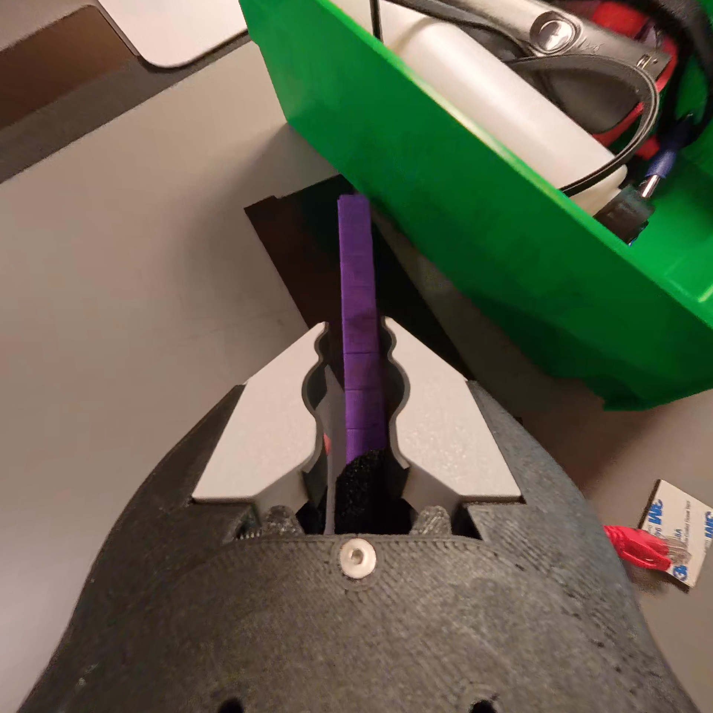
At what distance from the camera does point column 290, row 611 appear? Looks like 4.4 cm.
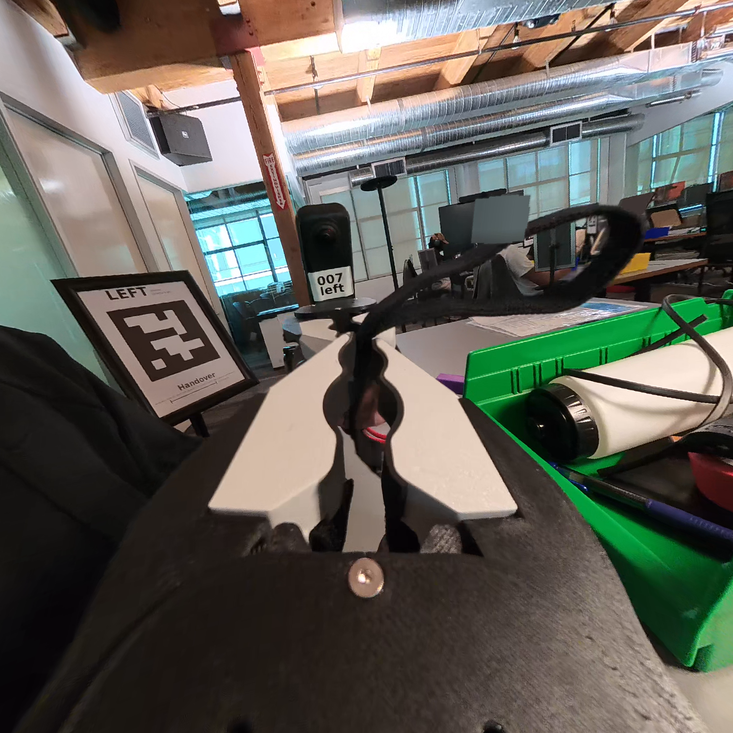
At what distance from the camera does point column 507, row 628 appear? Looks like 4.6 cm.
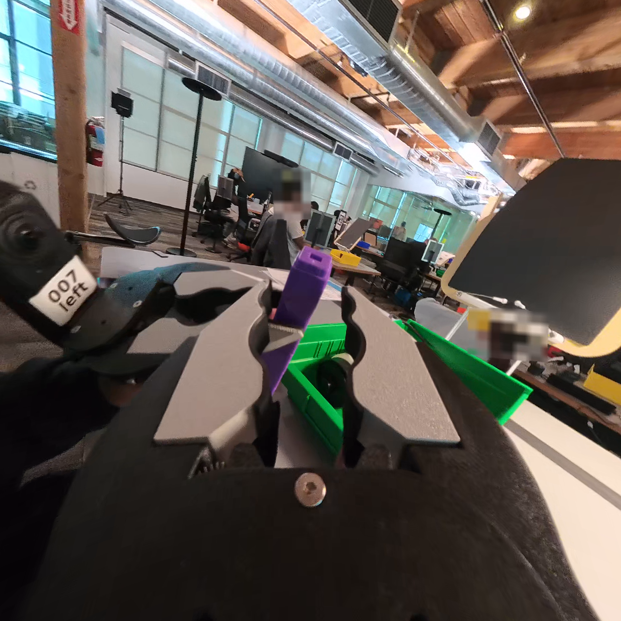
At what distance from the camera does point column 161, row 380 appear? Looks like 7.7 cm.
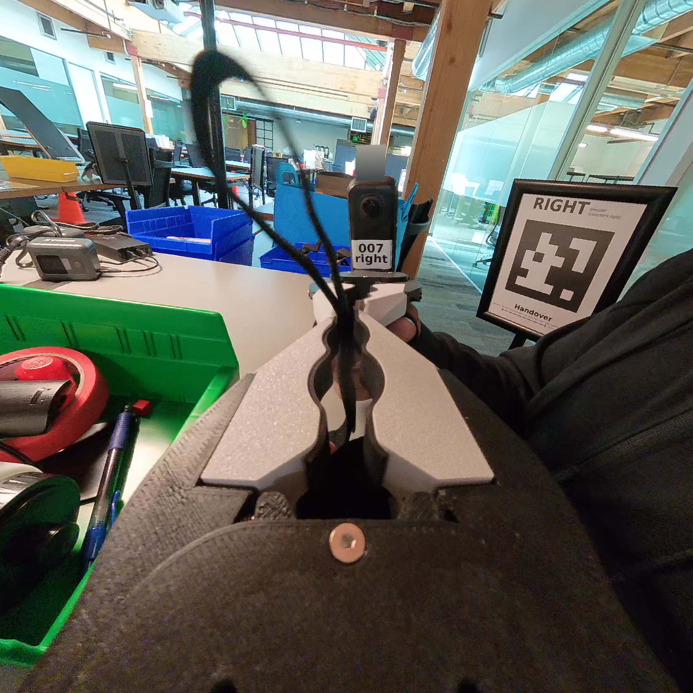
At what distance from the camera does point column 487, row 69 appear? Looks like 396.4 cm.
